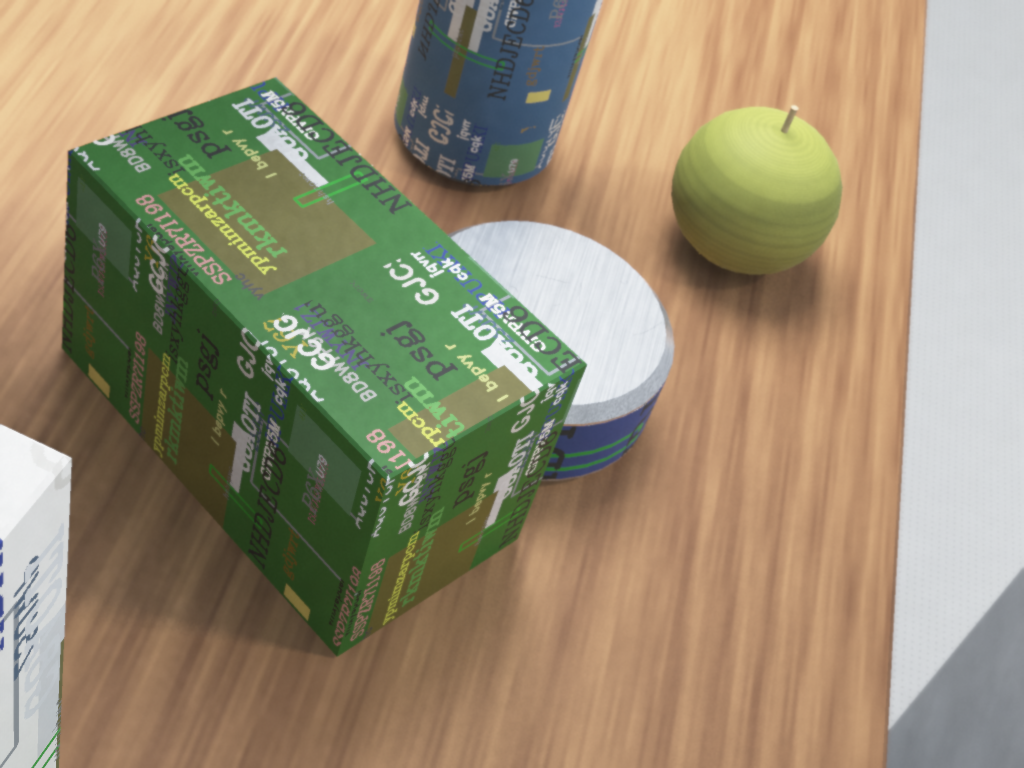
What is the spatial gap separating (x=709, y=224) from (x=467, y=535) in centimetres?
16.5

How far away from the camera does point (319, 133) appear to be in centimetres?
43.0

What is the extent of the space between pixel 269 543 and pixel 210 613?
2.4cm

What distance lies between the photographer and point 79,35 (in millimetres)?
558

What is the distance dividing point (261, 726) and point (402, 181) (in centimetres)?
22.2

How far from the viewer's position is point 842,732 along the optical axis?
434mm

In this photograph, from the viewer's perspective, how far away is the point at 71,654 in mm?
394

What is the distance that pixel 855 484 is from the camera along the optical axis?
499 millimetres

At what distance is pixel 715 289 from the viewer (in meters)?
0.547

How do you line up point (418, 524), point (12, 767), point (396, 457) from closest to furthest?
point (12, 767)
point (396, 457)
point (418, 524)

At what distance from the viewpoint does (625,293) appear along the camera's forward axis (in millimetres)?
482

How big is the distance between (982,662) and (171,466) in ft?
3.458

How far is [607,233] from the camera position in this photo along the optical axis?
554 mm

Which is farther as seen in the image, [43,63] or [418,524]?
[43,63]

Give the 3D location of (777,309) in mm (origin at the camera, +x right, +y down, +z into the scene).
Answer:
(94, -26, 548)

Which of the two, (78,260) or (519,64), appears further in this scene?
(519,64)

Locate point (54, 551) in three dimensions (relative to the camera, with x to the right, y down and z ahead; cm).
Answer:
(-6.4, 2.3, 21.6)

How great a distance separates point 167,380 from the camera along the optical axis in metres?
0.416

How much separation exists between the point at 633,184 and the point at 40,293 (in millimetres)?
221

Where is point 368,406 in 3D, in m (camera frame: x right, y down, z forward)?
(-0.034, 0.005, 0.368)

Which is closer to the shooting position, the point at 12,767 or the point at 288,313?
the point at 12,767

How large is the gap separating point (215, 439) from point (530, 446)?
84 mm

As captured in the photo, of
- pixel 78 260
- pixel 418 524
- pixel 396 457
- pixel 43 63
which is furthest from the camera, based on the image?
pixel 43 63
